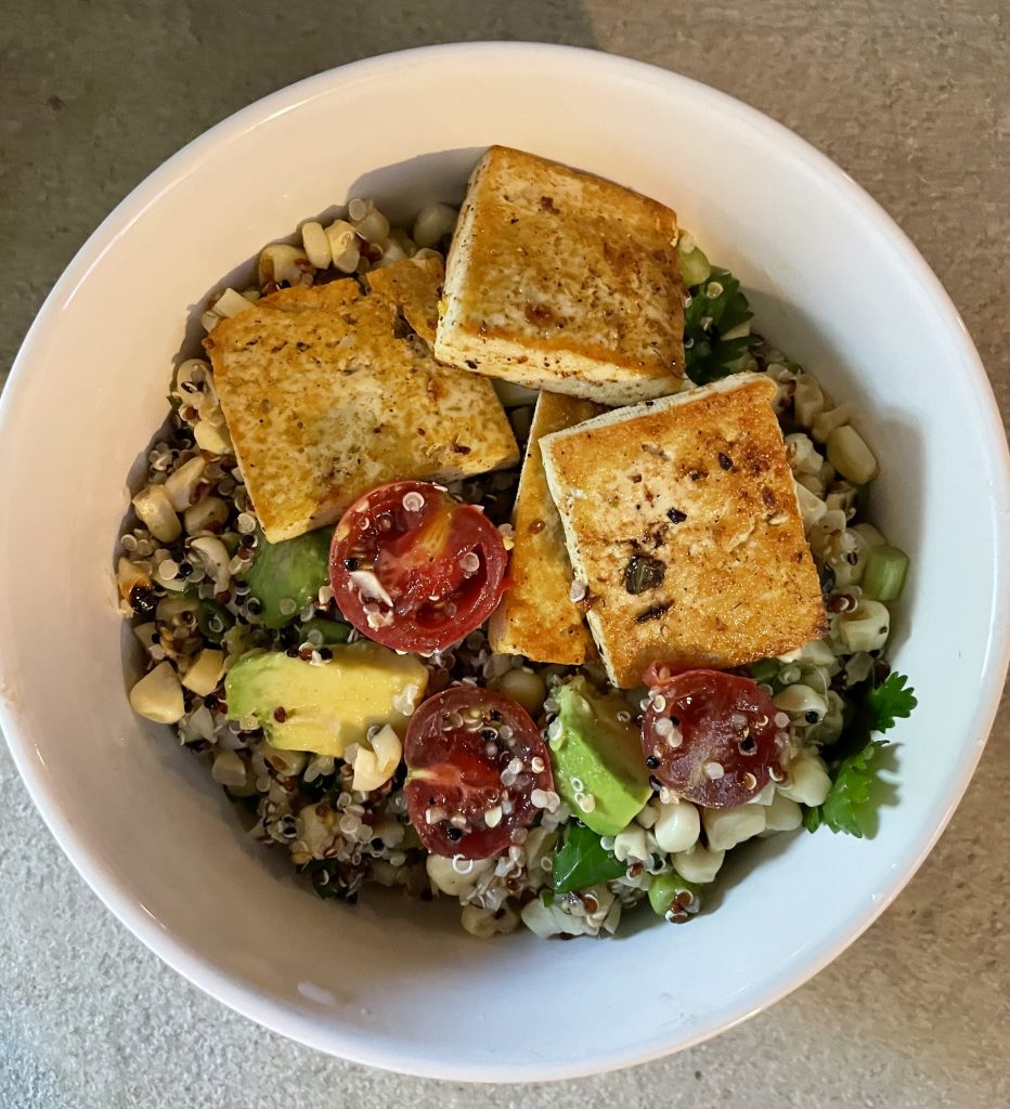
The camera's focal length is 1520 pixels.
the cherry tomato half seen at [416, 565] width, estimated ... 30 millimetres
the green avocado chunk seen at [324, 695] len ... 34 millimetres
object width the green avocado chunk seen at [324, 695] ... 18 millimetres
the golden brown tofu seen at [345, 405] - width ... 41 millimetres
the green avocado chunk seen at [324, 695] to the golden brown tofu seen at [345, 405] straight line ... 50 millimetres
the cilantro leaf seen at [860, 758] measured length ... 29 millimetres
